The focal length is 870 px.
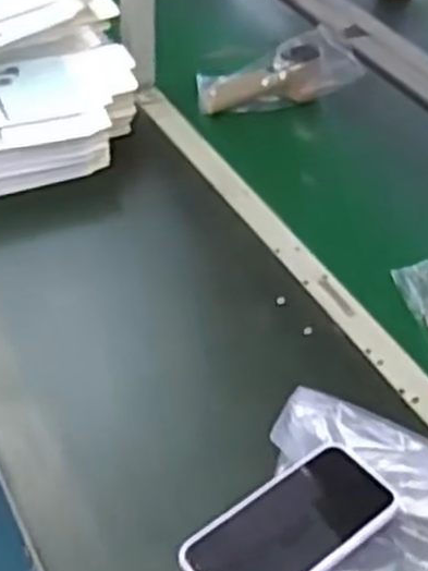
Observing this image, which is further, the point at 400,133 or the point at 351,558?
the point at 400,133

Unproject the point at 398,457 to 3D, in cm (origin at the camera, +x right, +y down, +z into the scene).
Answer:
(14.0, 13.0, 65.3)

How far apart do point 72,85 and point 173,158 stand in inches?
5.05

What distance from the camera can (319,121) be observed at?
3.533 feet

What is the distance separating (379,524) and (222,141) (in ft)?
1.923

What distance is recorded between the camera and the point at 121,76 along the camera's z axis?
931mm

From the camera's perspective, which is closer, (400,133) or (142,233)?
(142,233)

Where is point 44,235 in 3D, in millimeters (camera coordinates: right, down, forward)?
(-176, -52, 924)

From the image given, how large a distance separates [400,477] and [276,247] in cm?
28.2

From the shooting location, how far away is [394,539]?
23.54 inches

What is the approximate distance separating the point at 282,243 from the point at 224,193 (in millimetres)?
90

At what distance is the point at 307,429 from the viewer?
65.7cm

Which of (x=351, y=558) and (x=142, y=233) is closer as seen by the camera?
(x=351, y=558)

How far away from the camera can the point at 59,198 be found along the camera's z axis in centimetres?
92.3

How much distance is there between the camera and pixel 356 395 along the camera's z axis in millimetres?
712

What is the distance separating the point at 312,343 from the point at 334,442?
120 mm

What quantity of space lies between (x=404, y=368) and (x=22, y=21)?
532mm

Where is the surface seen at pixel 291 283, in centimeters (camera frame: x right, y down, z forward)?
(7.2, -0.2, 79.8)

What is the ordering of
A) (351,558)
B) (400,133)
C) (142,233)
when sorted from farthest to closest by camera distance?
(400,133)
(142,233)
(351,558)

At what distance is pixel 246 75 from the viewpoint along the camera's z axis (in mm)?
1031

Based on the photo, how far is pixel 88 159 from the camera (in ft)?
3.013

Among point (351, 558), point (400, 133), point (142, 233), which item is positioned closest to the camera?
point (351, 558)

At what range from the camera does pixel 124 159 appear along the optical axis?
94.4 centimetres
